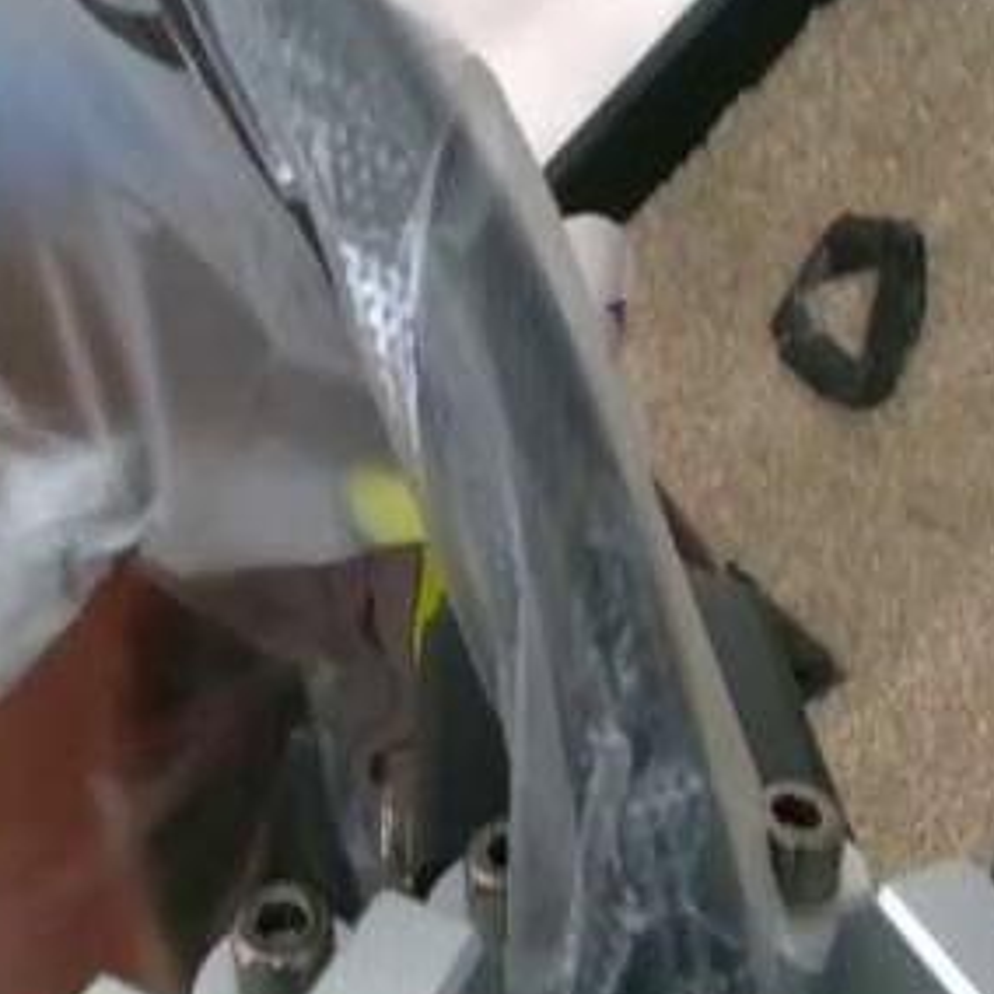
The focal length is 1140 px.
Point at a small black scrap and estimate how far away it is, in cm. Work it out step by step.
Pixel: (883, 246)
Endpoints: (801, 277), (916, 335)
Size in pixels = sqrt((916 - 801)^2 + (335 - 277)^2) = 129 px
True size ≈ 5.2 cm
Distance from the camera = focal length * true size / size in pixels = 1140 * 5.2 / 129 = 46.0 cm
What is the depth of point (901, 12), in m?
0.499
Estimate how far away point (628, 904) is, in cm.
8.5
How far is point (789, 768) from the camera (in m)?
0.098
